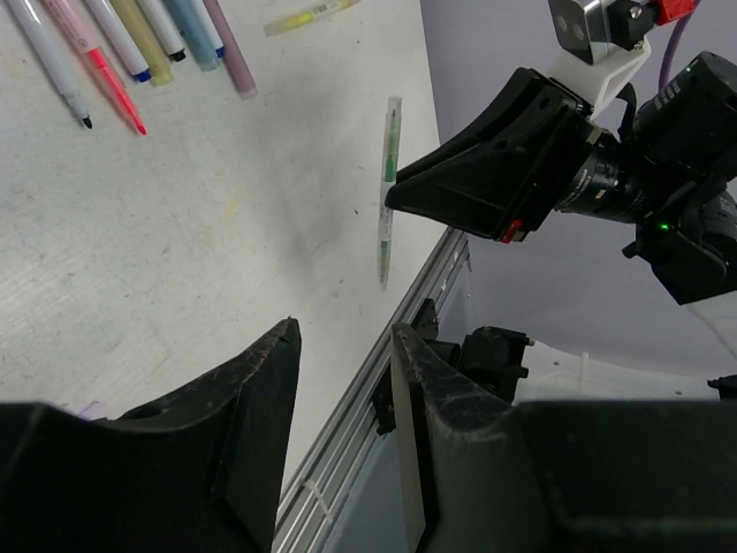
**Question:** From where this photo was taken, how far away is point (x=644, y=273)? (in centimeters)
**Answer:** Approximately 70.3 cm.

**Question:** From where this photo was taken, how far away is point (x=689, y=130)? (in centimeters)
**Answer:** Approximately 28.1 cm.

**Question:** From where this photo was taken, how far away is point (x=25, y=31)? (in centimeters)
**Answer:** Approximately 19.4 cm.

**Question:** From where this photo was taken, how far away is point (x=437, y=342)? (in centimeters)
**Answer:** Approximately 59.3 cm.

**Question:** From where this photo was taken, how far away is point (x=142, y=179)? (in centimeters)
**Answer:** Approximately 24.9 cm.

